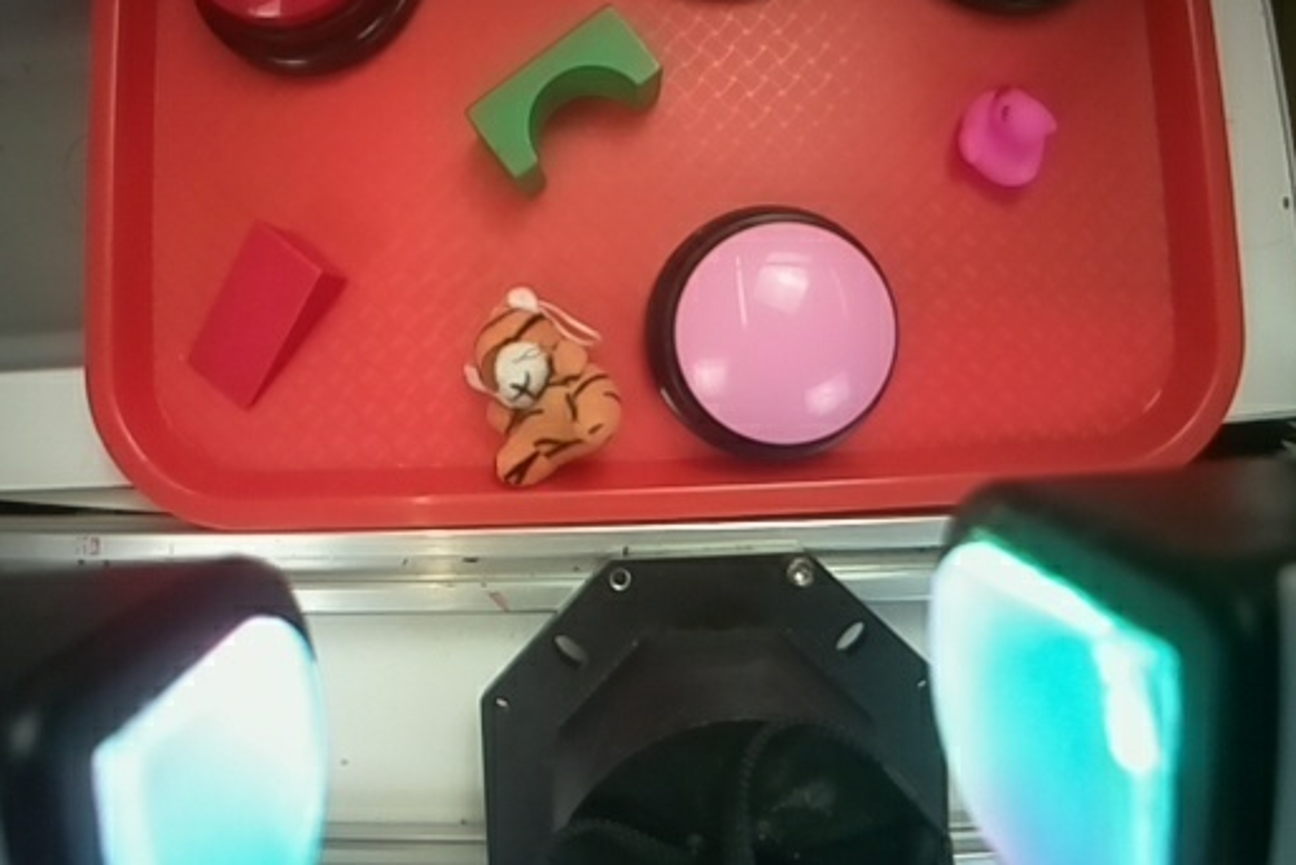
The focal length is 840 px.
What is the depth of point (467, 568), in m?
0.284
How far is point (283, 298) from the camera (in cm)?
28.1
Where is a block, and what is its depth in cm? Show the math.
Position in the image: (558, 97)
Endpoints: (490, 152), (644, 42)
Apparent span = √((644 − 490)² + (152 − 42)²) = 189 px
Actual span ≈ 6.2 cm
Depth = focal length × actual span ÷ apparent span = 840 × 6.2 ÷ 189 = 27.6 cm
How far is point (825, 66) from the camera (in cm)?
30.3
